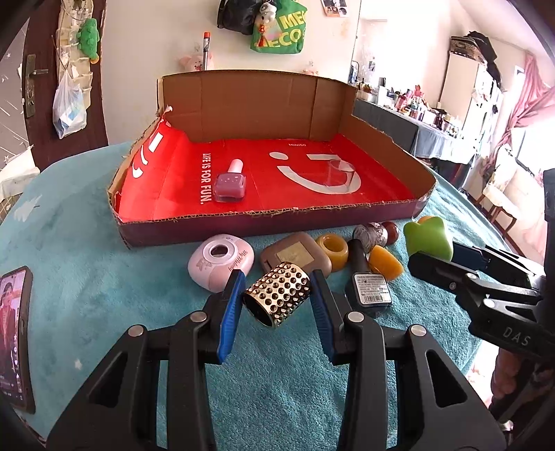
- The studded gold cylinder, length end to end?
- 36mm
